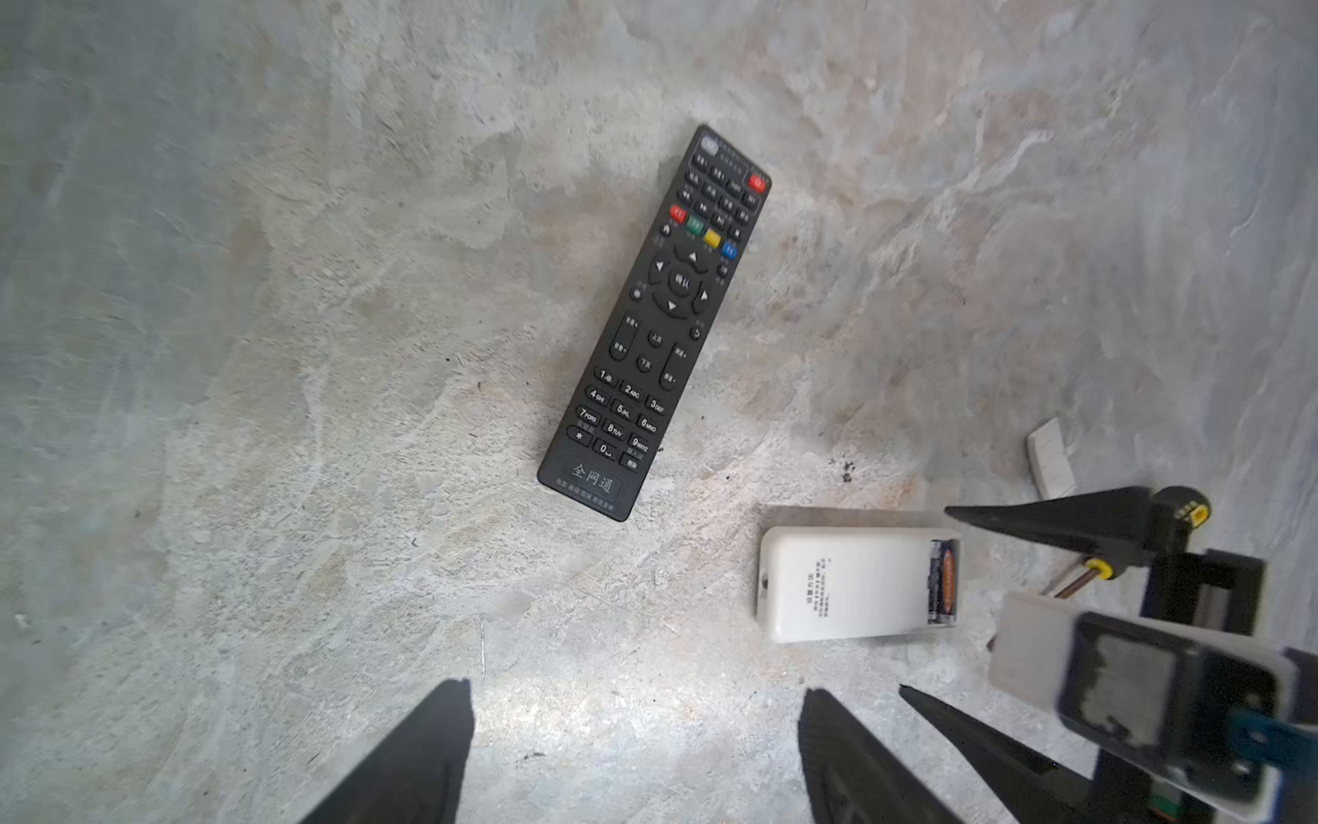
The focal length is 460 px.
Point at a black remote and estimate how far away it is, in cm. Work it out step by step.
Position in the image: (656, 321)
Endpoints: (578, 503), (737, 149)
Size in the image = √((737 − 578)² + (503 − 149)²) = 388 px
Physical size ≈ 17.4 cm
Distance from the camera = focal length × physical size / size in the image = 460 × 17.4 / 388 = 20.6 cm
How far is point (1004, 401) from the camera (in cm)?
29.8
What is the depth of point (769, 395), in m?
0.248
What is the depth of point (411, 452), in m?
0.198
